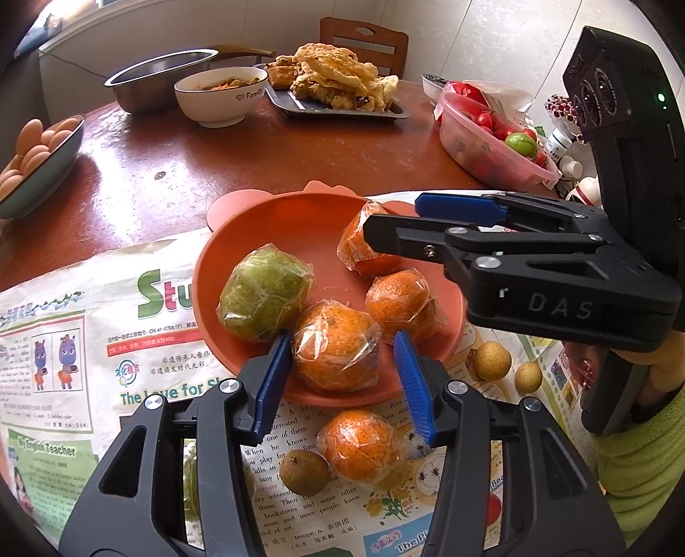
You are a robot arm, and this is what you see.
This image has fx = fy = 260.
To swap the cherry tomato at column 483, row 121 and the green fruit at column 265, row 292, which way should someone at the camera slide the green fruit at column 265, row 292, right or left?
Answer:
right
Which side of the green fruit at column 265, row 292, right or left in the camera view, faces away from the cherry tomato at column 483, row 121?
Answer:
left
If this scene were split into depth-ordered layers for compositing, would the layer for the cherry tomato at column 483, row 121 sit above the layer for the green fruit at column 265, row 292?
Answer:
no
Turn the image a quarter turn counterclockwise. Which of the green fruit at column 265, row 292 or the cherry tomato at column 483, row 121 would then be further left?
Answer:
the cherry tomato
